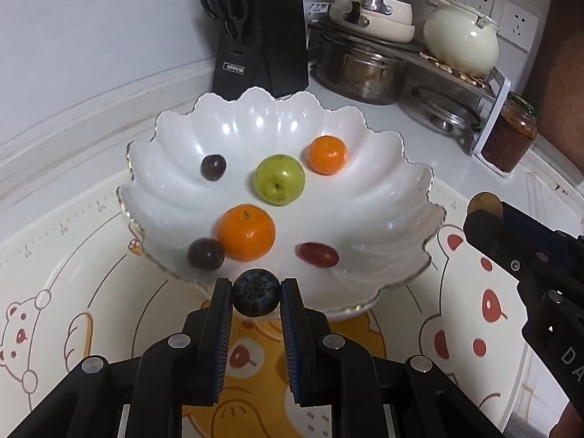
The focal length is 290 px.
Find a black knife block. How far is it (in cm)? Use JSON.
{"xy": [271, 61], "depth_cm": 38.4}
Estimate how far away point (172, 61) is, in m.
0.40
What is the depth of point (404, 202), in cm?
26.1
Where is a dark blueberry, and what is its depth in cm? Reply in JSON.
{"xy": [255, 294], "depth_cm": 11.7}
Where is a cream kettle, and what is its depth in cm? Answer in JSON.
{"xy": [459, 35], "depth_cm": 33.8}
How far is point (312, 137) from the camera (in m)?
0.34
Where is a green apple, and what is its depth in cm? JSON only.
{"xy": [278, 175], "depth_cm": 25.9}
